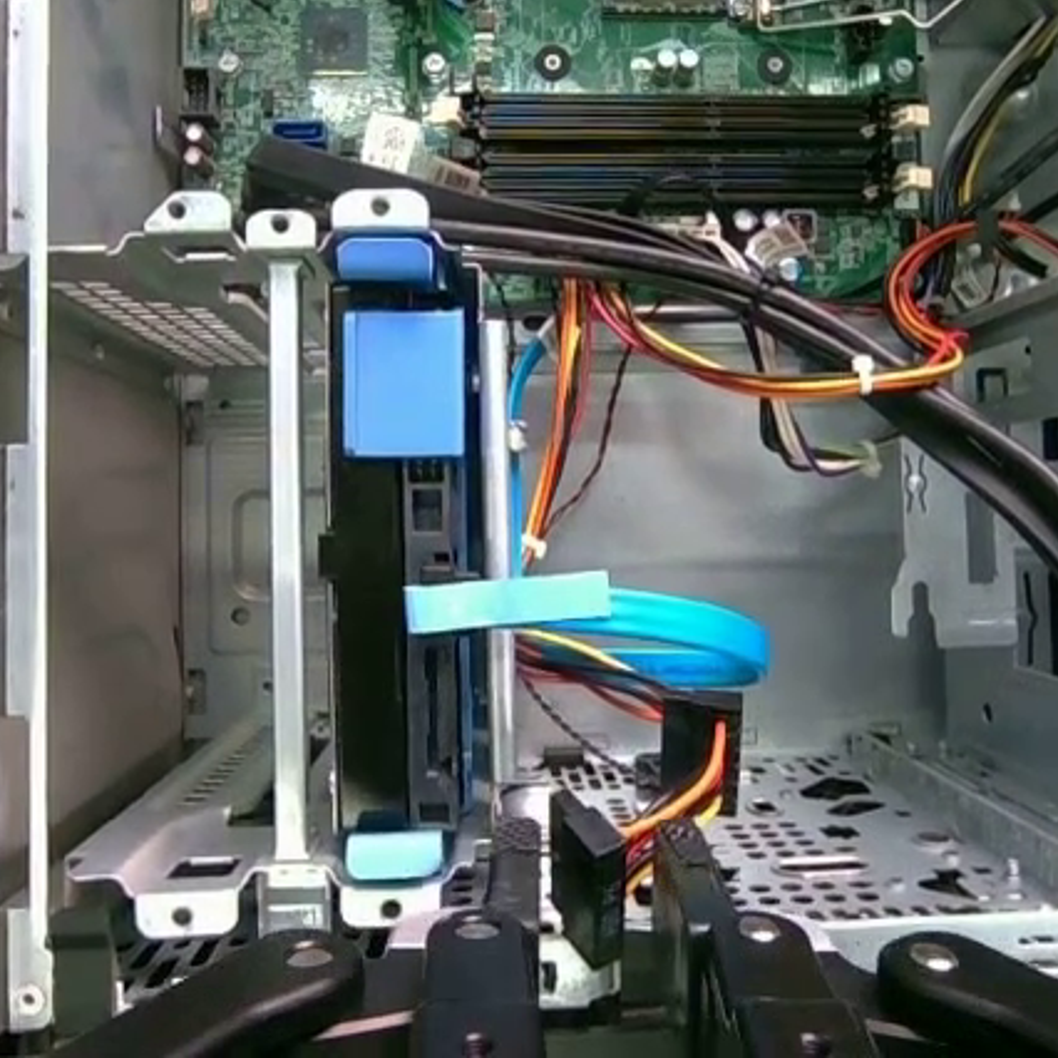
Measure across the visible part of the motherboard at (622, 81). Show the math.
Physical size ≈ 24.4 cm
Edges: (185, 81), (920, 81)
Size in the image = 920 - 185 = 735 px
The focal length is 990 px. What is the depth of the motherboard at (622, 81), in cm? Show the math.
Depth = focal length * physical size / size in the image = 990 * 24.4 / 735 = 32.9 cm
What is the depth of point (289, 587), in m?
0.177
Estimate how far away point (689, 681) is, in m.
0.213
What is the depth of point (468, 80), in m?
0.322
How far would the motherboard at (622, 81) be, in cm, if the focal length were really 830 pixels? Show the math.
Depth = focal length * physical size / size in the image = 830 * 24.4 / 735 = 27.6 cm
